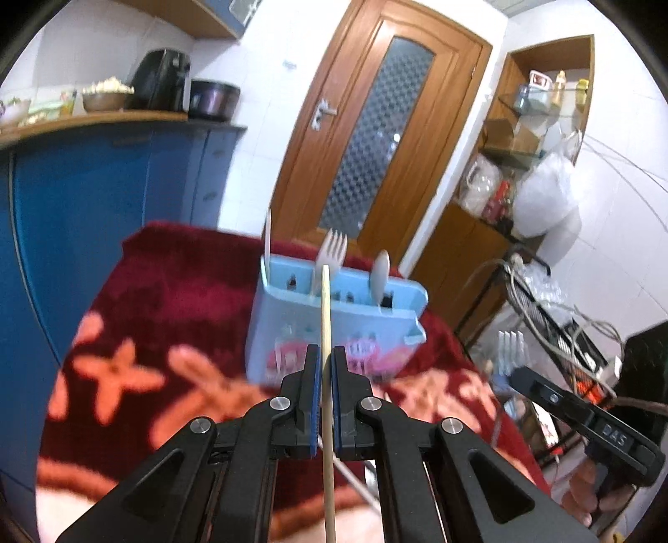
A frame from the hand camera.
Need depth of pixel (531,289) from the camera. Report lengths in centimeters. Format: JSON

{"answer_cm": 42.4}

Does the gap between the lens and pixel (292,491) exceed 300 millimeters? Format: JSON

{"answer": false}

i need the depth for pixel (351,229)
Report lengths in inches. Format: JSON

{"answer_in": 59.0}

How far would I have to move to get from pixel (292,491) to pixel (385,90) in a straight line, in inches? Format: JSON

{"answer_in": 61.1}

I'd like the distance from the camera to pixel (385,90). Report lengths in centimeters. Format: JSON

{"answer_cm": 106.9}

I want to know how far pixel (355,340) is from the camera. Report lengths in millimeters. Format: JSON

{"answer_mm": 233}

